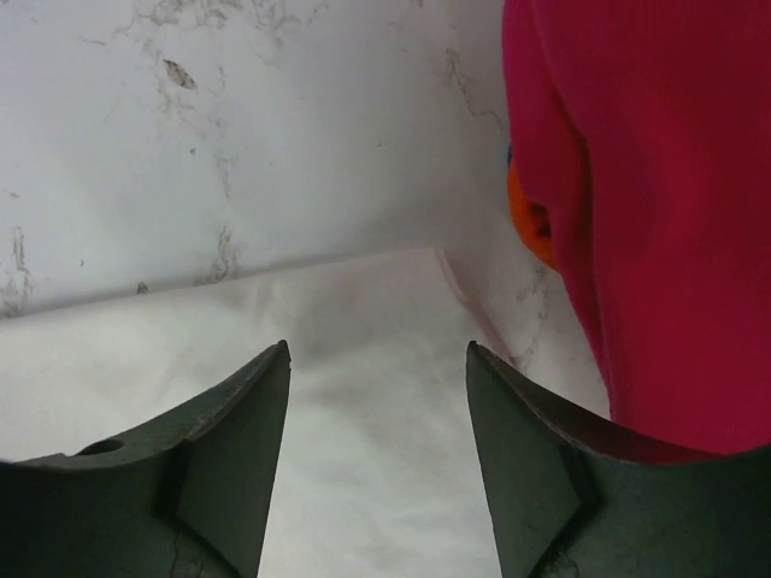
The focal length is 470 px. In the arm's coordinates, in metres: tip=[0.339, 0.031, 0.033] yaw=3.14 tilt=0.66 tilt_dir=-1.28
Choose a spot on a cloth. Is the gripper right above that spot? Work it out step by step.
Cloth: at (641, 99)
Where the gripper would land: (390, 334)
Gap right in the image: about 0.056 m
Gap up in the image: about 0.068 m
Image right, in the arm's axes = (cos(yaw), sin(yaw)) = (cos(3.14), sin(3.14)) = (-1.000, 0.002)
Image up, in the arm's axes = (-sin(yaw), cos(yaw)) = (-0.002, -1.000)
Move = gap right * image right + gap up * image up = 0.056 * (-1.000, 0.002) + 0.068 * (-0.002, -1.000) = (-0.056, -0.068) m
Goal = tip + move = (0.339, 0.031) + (-0.056, -0.068) = (0.283, -0.037) m
Distance to move = sqrt((-0.056)^2 + (-0.068)^2) = 0.088 m
Lined up (within 0.02 m)? 0.088 >= 0.02, so no
